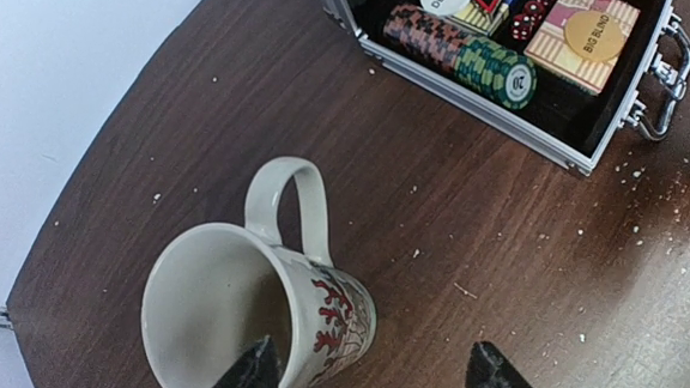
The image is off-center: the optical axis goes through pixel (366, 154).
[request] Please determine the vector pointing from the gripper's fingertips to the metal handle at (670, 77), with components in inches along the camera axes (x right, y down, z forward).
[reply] [8.8, -4.3, 5.7]
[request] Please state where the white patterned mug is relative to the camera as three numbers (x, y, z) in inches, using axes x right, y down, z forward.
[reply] [-3.4, 3.2, 8.9]
